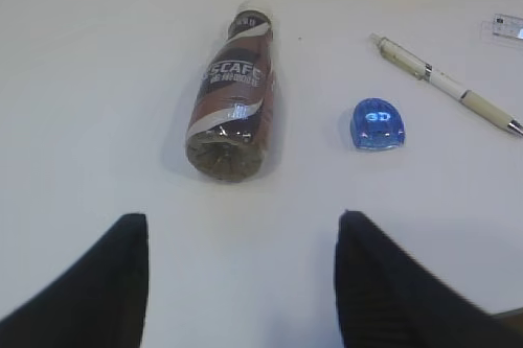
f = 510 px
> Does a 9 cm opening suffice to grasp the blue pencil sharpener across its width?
yes
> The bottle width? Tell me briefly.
Width-wise, the bottle comes in at 5.1 cm.
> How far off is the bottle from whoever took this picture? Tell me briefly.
In this image, the depth of the bottle is roughly 33.4 cm.
